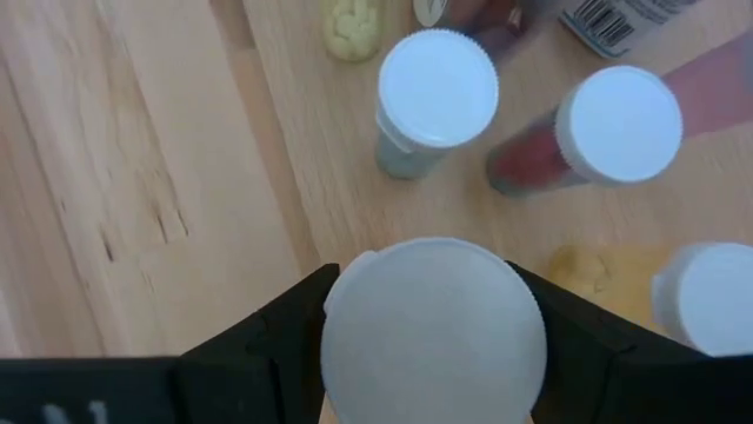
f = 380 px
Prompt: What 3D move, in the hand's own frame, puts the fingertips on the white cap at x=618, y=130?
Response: It needs 4.2 cm to the right, 4.4 cm up and 1.1 cm back.

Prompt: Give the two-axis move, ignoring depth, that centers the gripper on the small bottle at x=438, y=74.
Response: It needs 0.2 cm to the right and 5.5 cm up.

